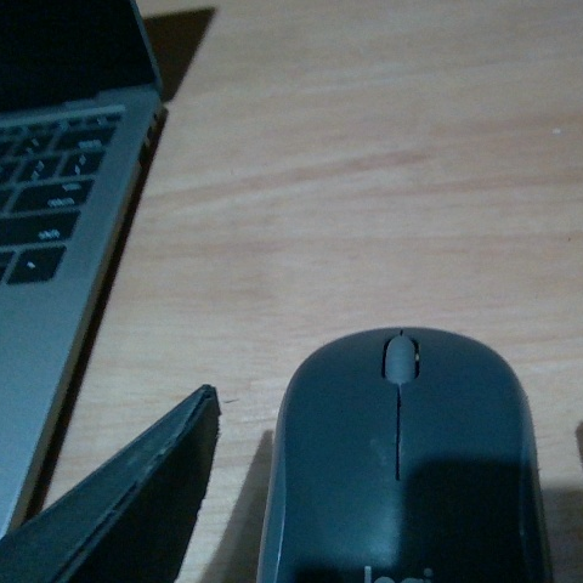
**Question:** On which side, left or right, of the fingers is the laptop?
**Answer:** left

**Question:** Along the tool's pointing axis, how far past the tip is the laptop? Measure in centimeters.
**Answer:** 7.3 centimeters

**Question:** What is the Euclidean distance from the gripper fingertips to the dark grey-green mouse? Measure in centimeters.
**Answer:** 1.6 centimeters

